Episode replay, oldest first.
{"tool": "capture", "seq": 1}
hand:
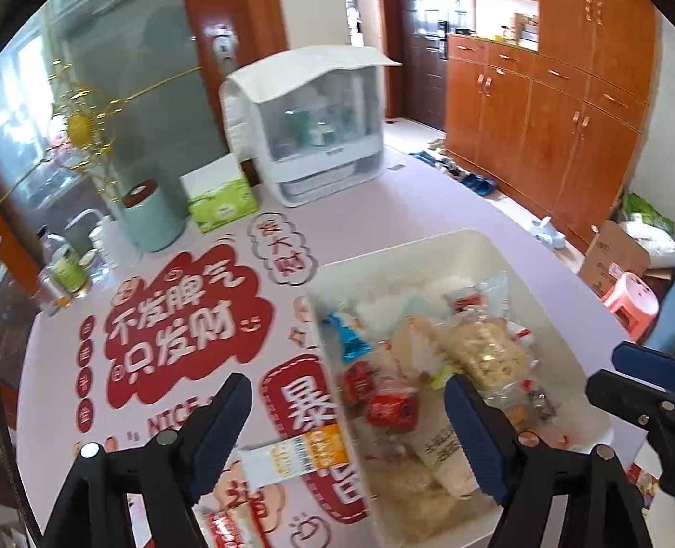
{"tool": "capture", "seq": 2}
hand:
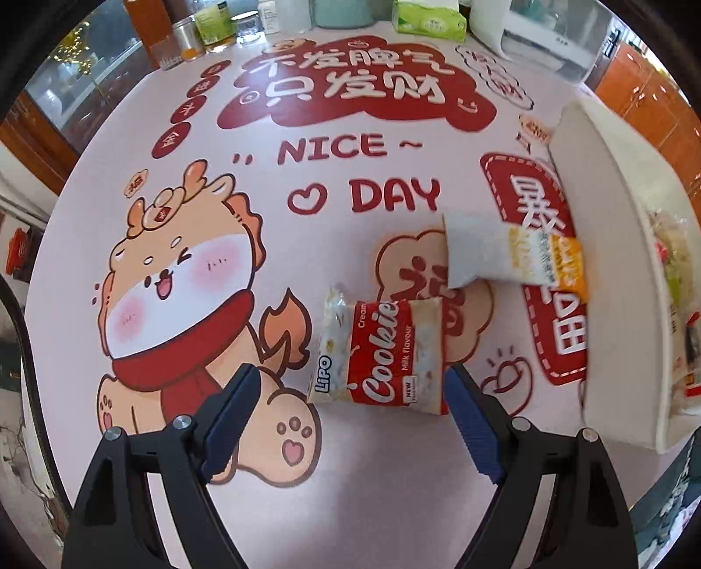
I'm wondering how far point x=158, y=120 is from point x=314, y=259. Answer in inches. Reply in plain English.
The distance from point x=314, y=259 to point x=158, y=120 is 13.3 inches.
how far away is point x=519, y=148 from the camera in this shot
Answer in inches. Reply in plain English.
Along the camera's viewing axis, point x=519, y=148 is 8.0 inches out.
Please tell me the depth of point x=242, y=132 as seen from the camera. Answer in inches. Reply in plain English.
Point x=242, y=132 lies at roughly 8.4 inches from the camera.
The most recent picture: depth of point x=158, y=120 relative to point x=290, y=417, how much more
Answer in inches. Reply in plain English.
The distance from the camera to point x=158, y=120 exceeds that to point x=290, y=417 by 3.9 inches.
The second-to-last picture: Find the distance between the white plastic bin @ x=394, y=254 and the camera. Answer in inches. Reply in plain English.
Measured from the camera, the white plastic bin @ x=394, y=254 is 13.8 inches away.
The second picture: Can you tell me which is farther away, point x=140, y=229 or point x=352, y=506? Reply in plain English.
Comparing point x=352, y=506 and point x=140, y=229, the more distant object is point x=140, y=229.
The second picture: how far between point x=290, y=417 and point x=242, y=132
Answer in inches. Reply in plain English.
distance from point x=290, y=417 to point x=242, y=132 is roughly 9.9 inches
